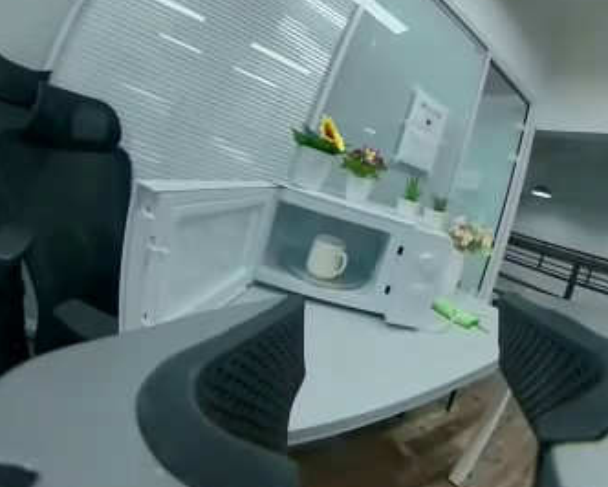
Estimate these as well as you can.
### So how far away from us is the surface at <484, 119> in this picture? Report lengths in m.
~1.69 metres.

### Which is farther out, the surface at <383, 409> or the surface at <284, 282>?
The surface at <284, 282>.

### How far into the scene is the surface at <453, 19>, counting from the camera? Report lengths in m.
~1.22 metres.

### Would the surface at <409, 116> be more than 0.6 metres from the camera in this shot?
Yes.

### Find the depth of the surface at <583, 97>. Report lengths in m.
~1.40 metres.

### What's the distance to the surface at <176, 273> from the camera position? Report lengths in m.
~0.41 metres.

